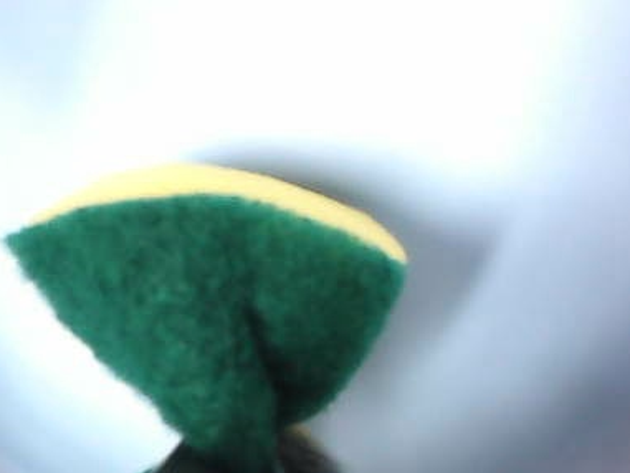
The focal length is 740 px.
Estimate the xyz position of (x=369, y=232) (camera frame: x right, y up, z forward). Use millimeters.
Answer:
(14, 1, 193)

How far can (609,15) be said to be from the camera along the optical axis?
19.4 cm

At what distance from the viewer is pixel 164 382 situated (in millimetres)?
110

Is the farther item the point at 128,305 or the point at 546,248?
the point at 546,248

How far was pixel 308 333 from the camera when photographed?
121 millimetres

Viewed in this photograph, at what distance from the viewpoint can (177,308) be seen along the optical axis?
0.363ft

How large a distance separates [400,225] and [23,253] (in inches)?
4.36

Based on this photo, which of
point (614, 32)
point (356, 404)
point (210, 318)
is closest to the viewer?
point (210, 318)

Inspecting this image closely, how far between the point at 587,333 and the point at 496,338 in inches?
0.90

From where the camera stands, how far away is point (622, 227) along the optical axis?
0.20 m

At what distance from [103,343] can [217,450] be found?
0.03 metres

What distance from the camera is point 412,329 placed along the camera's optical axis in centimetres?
21.2

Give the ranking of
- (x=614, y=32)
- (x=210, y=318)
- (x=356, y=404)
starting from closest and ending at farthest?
1. (x=210, y=318)
2. (x=614, y=32)
3. (x=356, y=404)

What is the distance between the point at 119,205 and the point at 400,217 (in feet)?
0.34

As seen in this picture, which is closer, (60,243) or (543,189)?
(60,243)

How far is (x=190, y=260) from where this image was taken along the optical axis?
4.43 inches

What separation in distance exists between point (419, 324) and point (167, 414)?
114 millimetres

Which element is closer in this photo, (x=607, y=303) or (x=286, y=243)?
(x=286, y=243)

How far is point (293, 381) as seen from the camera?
0.406ft

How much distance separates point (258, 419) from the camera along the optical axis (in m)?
0.11

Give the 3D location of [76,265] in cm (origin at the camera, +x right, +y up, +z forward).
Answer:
(-3.8, -0.4, 11.5)

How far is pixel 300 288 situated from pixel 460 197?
0.10 meters

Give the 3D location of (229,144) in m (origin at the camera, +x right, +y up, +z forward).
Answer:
(-0.022, 0.023, 0.190)
